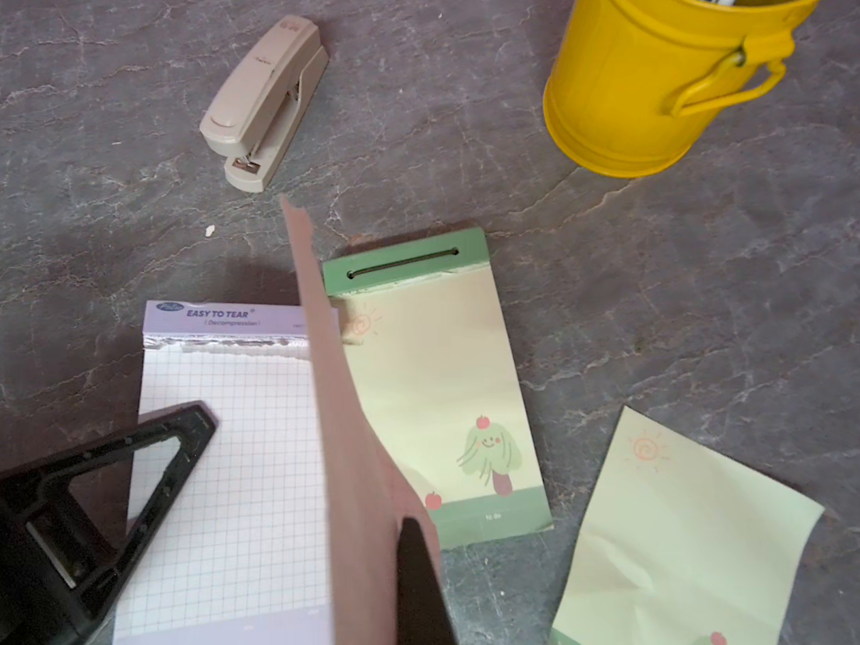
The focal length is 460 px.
<question>If the robot picked up the beige stapler, would it need to carry it left or right to reach the pale green page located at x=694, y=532?</question>
<answer>right</answer>
<question>If the robot picked up the beige stapler and carried it over to the pale green page, would it move up or down in the image?</question>
<answer>down</answer>
<question>Does the beige stapler measure over 8 cm across? Reply YES or NO.</question>
<answer>NO</answer>
